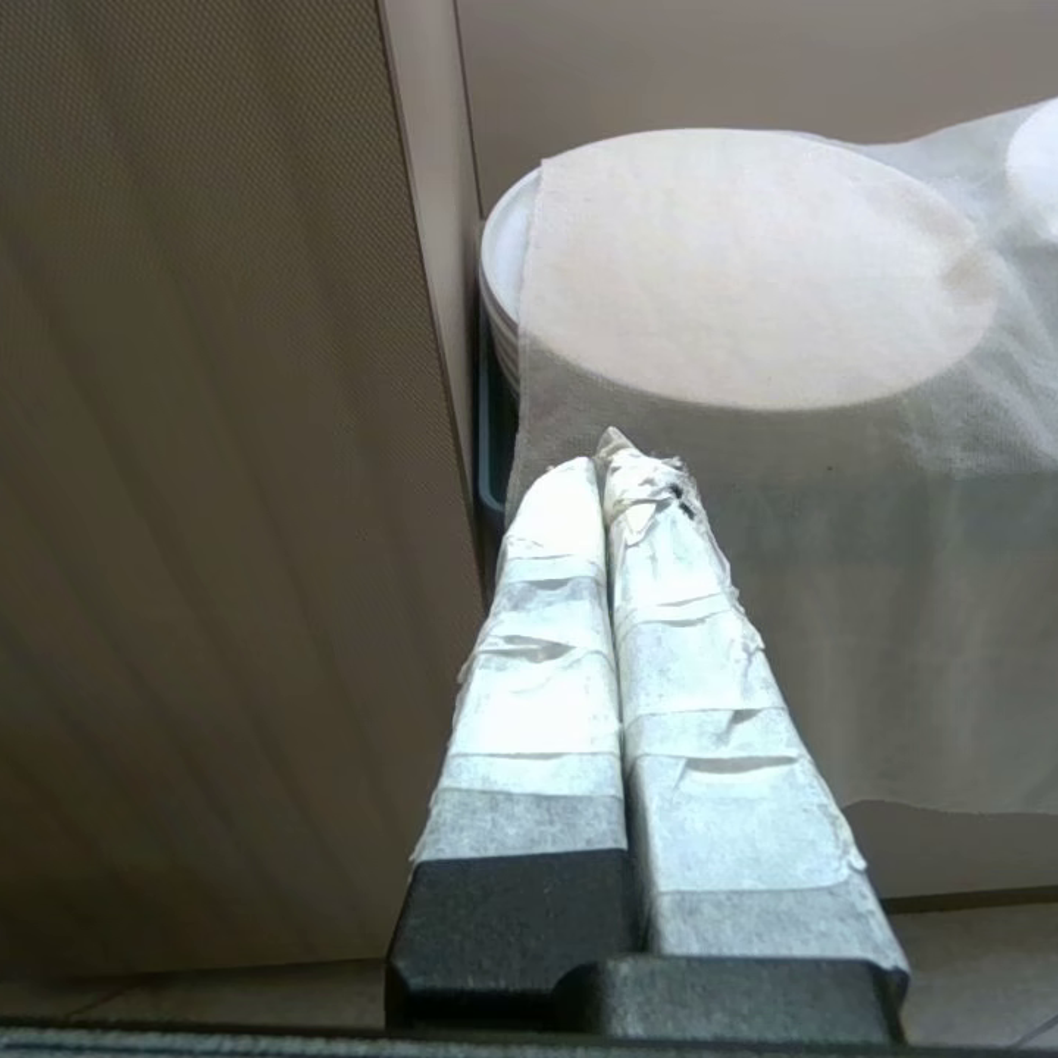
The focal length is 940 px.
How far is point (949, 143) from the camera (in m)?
0.535
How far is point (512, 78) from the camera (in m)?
0.609
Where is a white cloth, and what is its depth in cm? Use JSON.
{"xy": [1048, 588], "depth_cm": 41.8}
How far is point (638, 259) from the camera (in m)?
0.435
